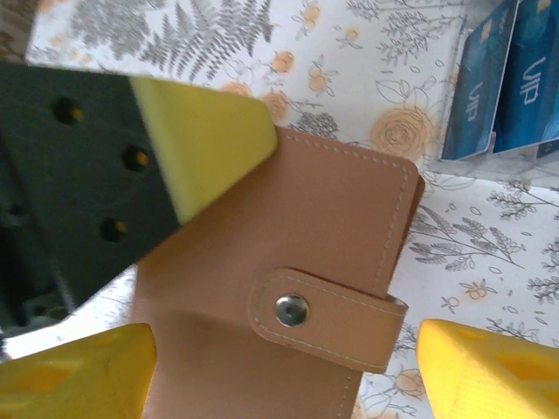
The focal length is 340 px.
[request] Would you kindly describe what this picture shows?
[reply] A brown, stitched, leather-like case with a snap strap lies on a floral-patterned surface, with yellow-tipped gripper parts around it and blue packages in a clear container at the upper right.
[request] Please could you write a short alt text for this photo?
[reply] Yellow-tipped gripper over a brown snap-strap case on a floral cloth.
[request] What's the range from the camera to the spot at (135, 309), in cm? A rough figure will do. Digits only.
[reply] 11
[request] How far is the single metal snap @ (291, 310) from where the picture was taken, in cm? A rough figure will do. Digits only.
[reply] 10
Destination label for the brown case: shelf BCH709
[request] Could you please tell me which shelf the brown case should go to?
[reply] Shelf BCH709.
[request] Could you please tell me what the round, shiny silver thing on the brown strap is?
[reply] It is a metal snap button.
